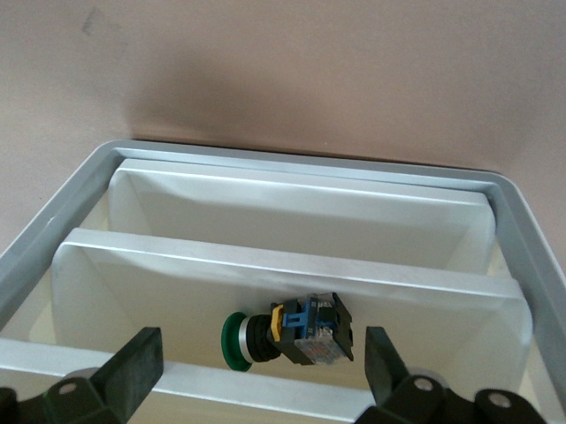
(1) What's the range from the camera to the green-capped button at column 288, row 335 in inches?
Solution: 7.8
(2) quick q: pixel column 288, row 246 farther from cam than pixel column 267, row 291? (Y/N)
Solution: Y
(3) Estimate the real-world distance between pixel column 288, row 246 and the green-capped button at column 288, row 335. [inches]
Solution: 3.3
